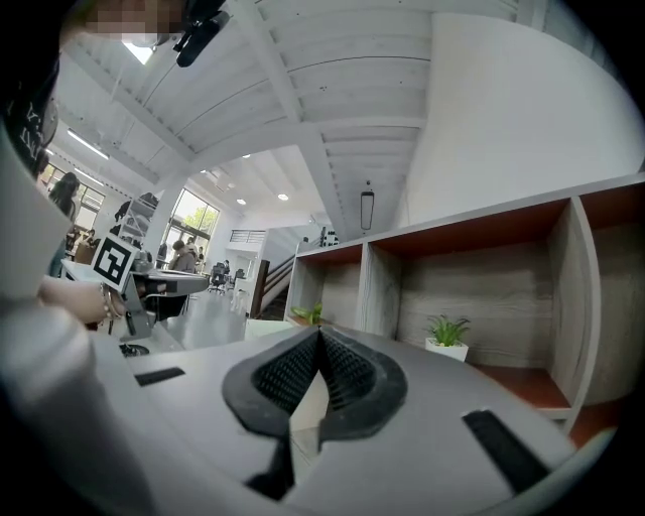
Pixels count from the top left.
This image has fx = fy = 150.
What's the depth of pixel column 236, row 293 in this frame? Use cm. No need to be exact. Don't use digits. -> Three hundred thirty centimetres
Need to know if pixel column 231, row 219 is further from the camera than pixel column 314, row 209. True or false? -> True
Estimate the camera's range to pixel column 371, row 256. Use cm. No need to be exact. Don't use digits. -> Twenty-seven centimetres
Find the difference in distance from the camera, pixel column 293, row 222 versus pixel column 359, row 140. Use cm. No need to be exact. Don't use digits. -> Three hundred eighty-five centimetres
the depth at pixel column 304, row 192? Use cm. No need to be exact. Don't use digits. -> Four hundred thirty-five centimetres
